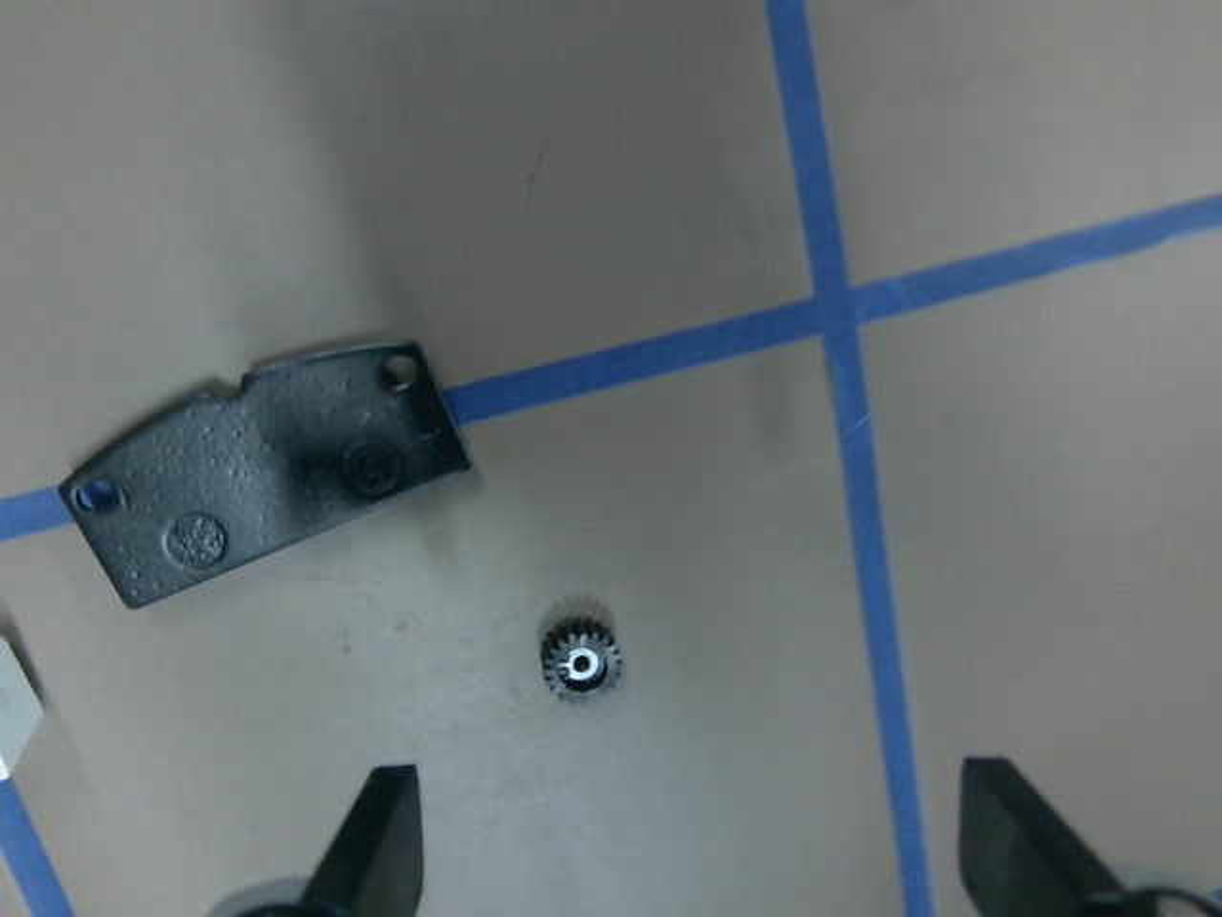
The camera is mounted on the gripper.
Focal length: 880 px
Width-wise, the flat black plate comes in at 4.1 centimetres.
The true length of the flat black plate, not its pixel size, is 9.1 centimetres.
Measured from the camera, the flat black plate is 21.5 centimetres away.
